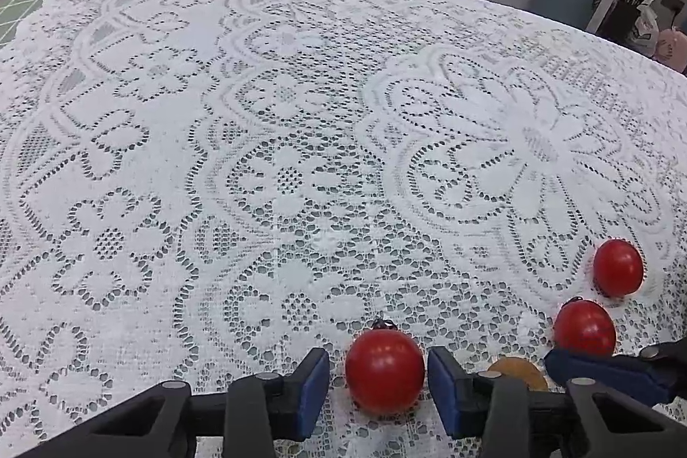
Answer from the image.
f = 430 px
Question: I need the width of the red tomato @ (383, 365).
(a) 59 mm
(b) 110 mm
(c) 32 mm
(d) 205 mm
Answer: c

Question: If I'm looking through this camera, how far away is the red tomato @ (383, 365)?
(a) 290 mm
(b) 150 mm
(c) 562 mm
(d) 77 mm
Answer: b

